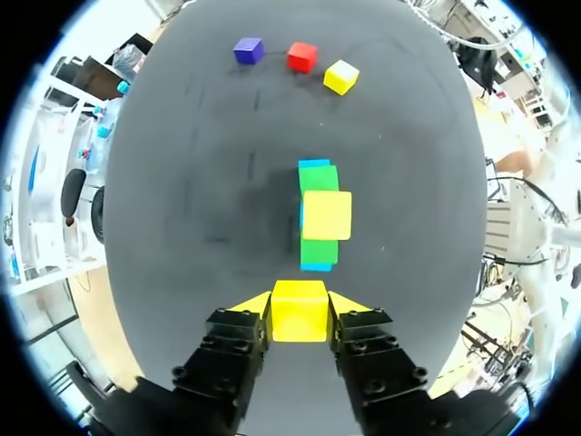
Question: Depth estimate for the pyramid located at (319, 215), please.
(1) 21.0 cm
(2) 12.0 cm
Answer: 2

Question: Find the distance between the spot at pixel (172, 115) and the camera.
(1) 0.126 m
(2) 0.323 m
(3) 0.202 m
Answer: 3

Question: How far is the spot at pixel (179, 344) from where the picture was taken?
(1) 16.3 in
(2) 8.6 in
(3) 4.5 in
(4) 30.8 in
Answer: 2

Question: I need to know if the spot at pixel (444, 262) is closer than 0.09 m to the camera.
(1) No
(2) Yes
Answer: 1

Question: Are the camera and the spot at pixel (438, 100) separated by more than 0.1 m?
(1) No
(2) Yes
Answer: 2

